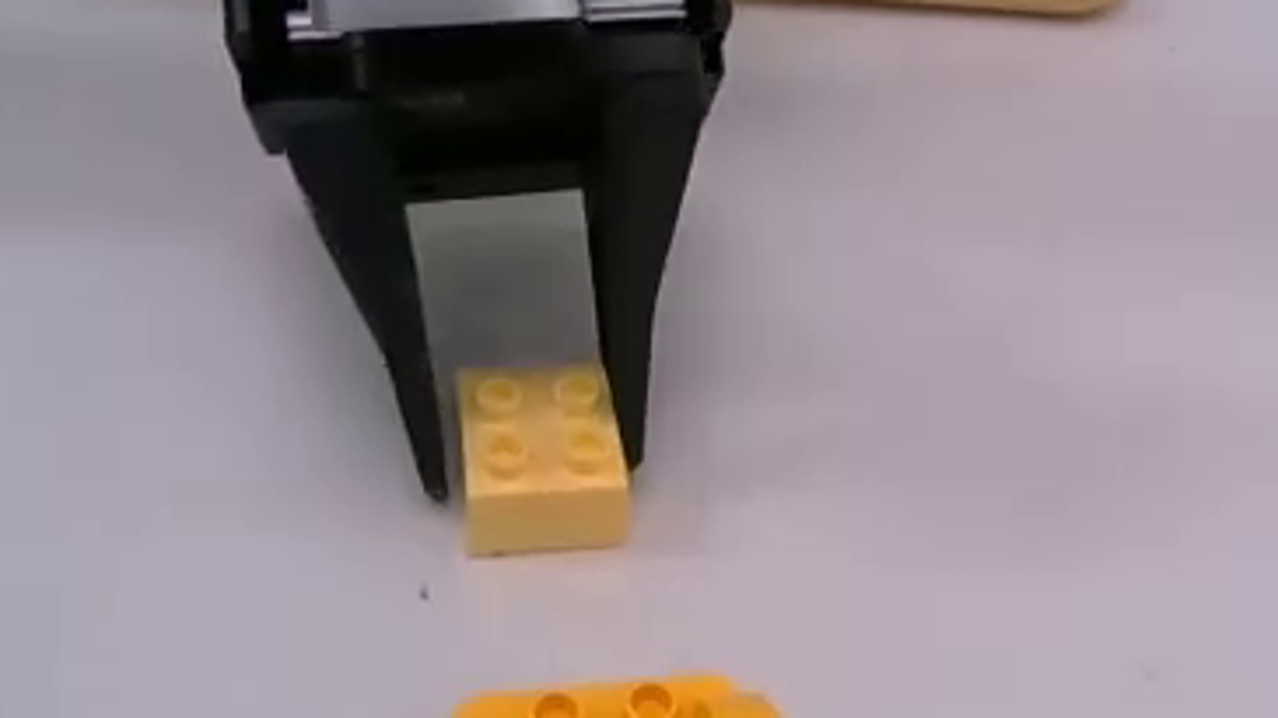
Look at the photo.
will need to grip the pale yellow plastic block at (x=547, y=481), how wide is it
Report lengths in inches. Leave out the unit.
1.2

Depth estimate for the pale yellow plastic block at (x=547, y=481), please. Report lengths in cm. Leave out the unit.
27.3

